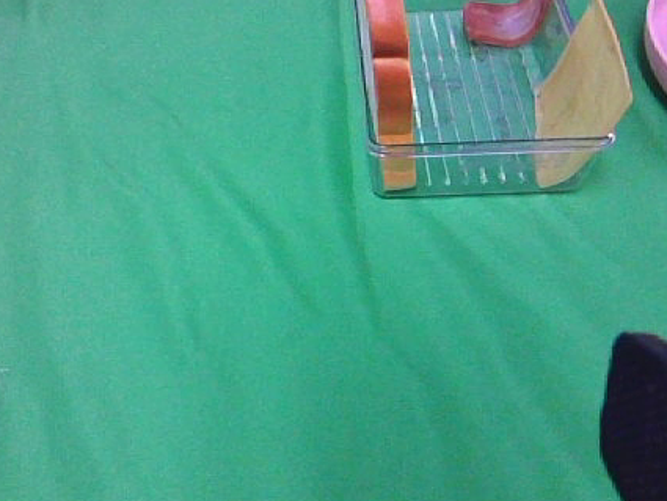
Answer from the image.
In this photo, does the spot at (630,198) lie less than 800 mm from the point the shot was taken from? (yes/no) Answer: Yes.
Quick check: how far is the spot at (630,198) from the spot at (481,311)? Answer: About 122 mm.
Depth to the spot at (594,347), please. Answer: About 404 mm.
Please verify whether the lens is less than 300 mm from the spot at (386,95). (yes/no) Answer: No.
